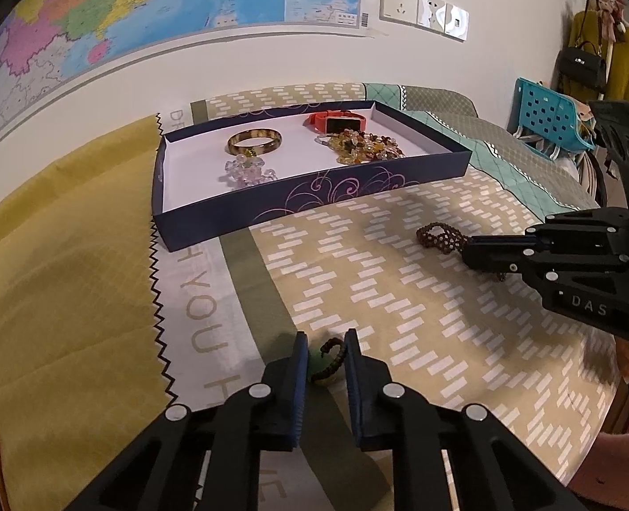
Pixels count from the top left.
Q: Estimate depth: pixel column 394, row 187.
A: 23 cm or so.
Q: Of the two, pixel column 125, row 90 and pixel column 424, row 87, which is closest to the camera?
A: Pixel column 125, row 90 is the nearer one.
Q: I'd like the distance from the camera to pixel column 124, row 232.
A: Pixel column 124, row 232 sits about 19 cm away.
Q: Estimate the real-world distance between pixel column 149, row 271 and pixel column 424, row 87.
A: Around 60 cm, point to point.
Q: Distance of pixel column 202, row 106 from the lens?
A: I'd estimate 33 cm.
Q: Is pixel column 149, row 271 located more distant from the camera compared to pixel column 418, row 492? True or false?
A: True.
